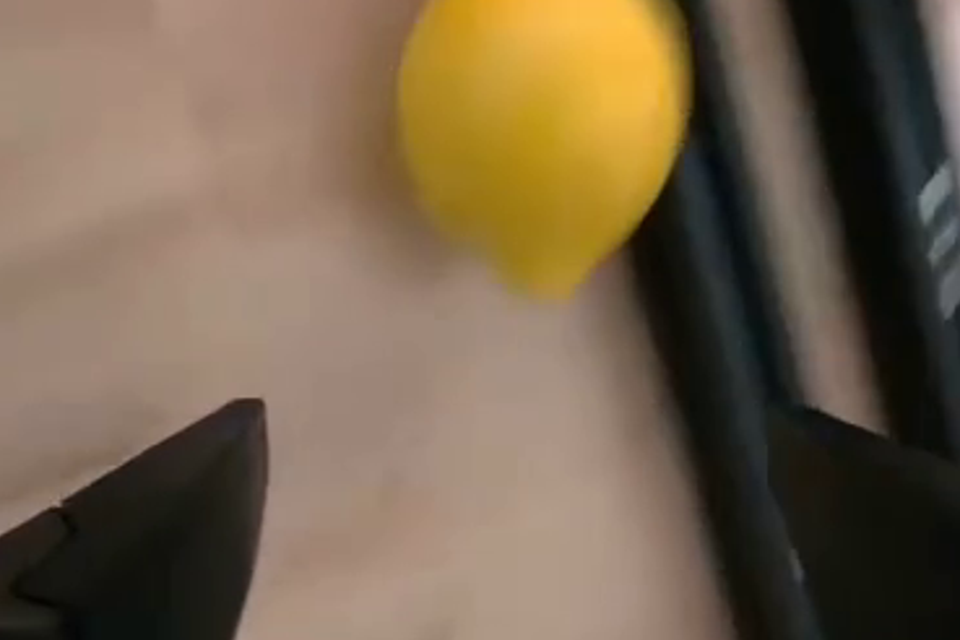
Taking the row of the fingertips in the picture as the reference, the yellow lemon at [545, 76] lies above it.
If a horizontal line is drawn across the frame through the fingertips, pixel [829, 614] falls below it.
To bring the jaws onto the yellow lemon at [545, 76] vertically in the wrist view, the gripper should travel 43 mm up.
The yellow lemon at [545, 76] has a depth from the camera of 119 mm.
